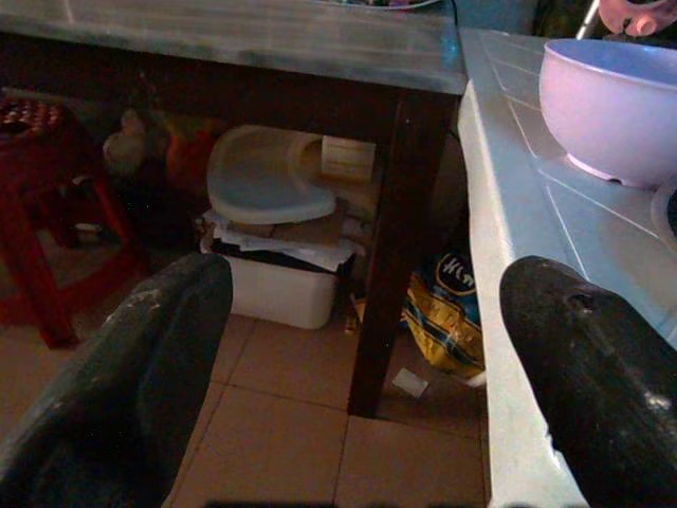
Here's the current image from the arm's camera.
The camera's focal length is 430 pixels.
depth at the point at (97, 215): 1075 mm
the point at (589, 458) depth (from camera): 68 mm
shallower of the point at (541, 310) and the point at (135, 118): the point at (541, 310)
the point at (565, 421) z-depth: 74 mm
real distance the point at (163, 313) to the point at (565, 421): 70 mm
